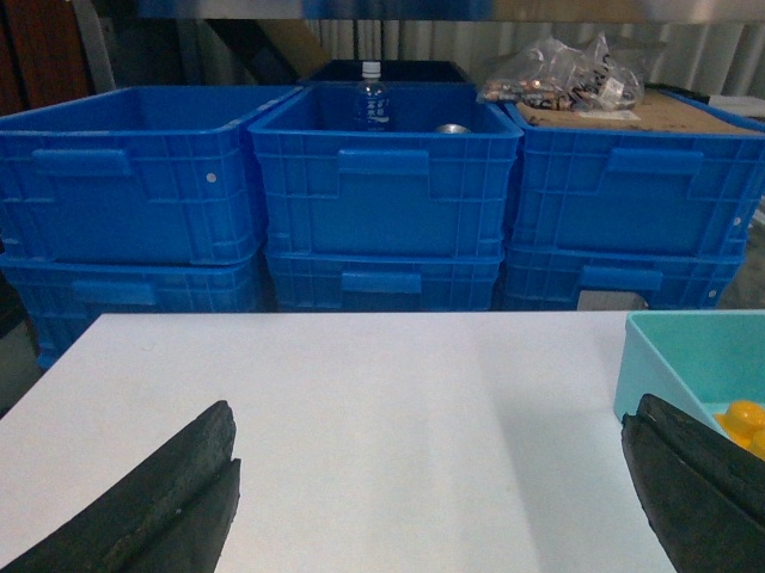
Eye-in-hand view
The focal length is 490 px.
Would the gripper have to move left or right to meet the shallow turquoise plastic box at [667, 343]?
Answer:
right
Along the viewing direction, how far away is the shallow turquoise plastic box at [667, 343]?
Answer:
42.7 cm
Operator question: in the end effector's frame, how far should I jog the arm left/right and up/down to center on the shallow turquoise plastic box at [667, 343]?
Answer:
right by 23.6 cm, then down by 18.1 cm
